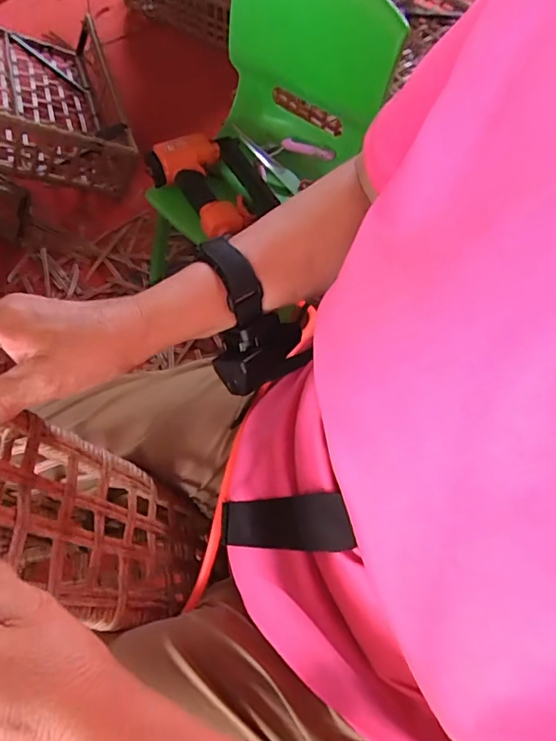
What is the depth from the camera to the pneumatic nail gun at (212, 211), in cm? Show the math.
Edges: (178, 138), (240, 231)
Real size across the view ≈ 17.8 cm
Size in pixels = √((240 - 178)² + (231 - 138)²) = 112 px
Focal length ≈ 500 px
Distance from the camera = focal length × real size / size in pixels = 500 × 17.8 / 112 = 79.5 cm
